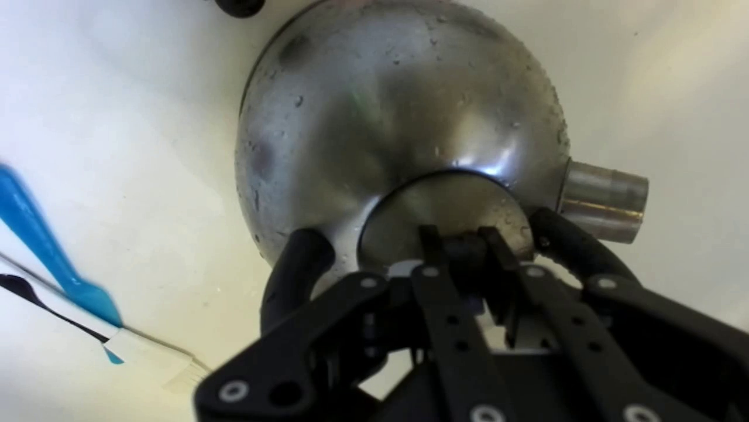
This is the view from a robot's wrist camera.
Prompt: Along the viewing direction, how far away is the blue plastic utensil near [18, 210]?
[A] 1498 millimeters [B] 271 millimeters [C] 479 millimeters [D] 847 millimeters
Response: [B] 271 millimeters

